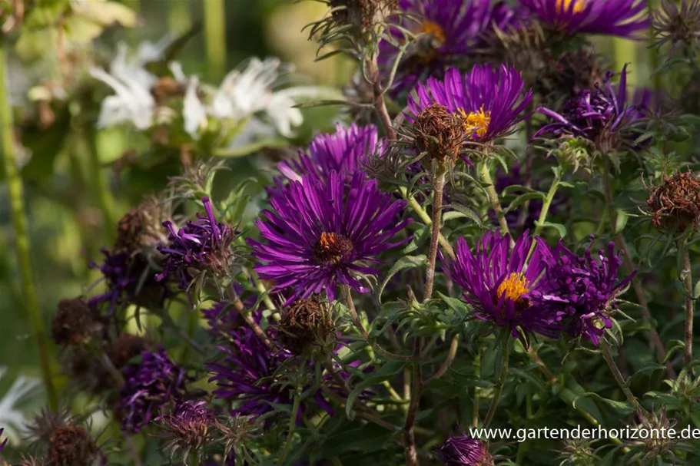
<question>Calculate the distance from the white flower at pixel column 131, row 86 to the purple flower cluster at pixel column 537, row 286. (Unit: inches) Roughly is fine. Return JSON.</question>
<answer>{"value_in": 11}</answer>
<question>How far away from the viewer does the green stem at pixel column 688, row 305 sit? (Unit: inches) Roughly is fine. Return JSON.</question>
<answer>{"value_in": 14}</answer>
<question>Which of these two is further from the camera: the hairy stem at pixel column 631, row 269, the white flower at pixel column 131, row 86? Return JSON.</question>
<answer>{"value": "white flower"}</answer>
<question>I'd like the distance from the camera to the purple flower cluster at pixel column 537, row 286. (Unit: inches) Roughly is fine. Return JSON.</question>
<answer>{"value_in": 14}</answer>
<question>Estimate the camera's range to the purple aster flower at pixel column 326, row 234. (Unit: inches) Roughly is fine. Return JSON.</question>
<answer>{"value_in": 14}</answer>
